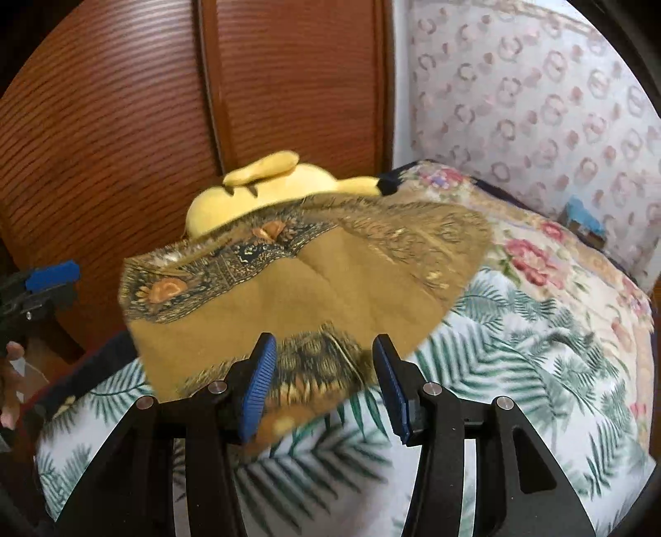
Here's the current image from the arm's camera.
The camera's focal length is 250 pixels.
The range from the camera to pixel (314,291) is 15 cm.
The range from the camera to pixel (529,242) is 71 cm.
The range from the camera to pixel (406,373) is 8 cm.
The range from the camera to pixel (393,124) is 101 cm.
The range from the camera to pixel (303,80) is 61 cm.
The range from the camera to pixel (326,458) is 13 cm.
